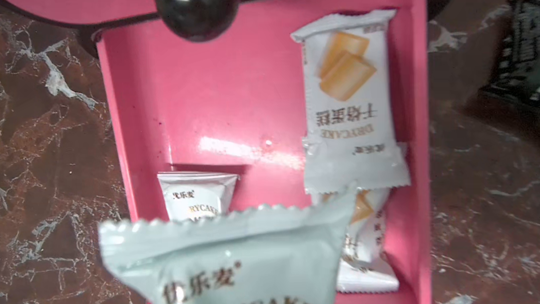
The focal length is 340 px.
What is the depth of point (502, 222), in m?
0.224
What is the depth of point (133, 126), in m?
0.211
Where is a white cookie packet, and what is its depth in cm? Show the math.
Position in the image: (199, 194)
Edge pixels: (163, 196), (232, 196)
Span in the image = 232 - 163 = 69 px
Physical span ≈ 4.5 cm
Distance = focal length × physical span / span in the image = 340 × 4.5 / 69 = 22.2 cm
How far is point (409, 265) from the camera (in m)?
0.194
